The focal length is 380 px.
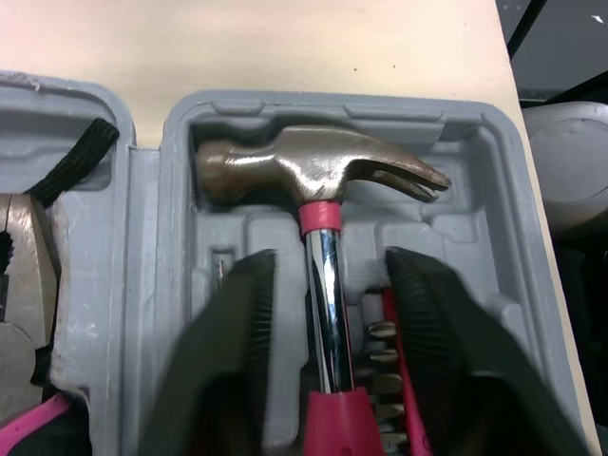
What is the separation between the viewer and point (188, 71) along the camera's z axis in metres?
0.137

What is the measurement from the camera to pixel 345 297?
0.364 feet

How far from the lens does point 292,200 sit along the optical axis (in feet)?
0.389

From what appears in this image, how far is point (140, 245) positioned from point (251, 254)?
33 mm

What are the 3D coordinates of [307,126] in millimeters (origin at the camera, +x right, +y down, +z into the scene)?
(1, -32, 117)

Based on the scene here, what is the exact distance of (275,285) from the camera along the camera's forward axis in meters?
0.109

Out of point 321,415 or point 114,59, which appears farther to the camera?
point 114,59

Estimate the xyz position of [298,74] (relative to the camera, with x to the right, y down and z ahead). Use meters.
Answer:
(-0.002, -0.058, 0.141)

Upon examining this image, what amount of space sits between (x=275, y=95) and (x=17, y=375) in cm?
10.8

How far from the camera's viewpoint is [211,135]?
12.1cm

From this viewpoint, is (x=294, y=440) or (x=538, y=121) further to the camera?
(x=538, y=121)

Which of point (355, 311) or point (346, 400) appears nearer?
point (346, 400)

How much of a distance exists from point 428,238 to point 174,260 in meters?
0.079

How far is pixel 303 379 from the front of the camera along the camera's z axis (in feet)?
0.355

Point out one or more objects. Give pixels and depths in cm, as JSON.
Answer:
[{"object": "pink-handled hammer", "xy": [323, 177], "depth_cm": 11.2}]

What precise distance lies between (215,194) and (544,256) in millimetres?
111

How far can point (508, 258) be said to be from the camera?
122 millimetres

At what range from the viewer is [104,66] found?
13.4cm
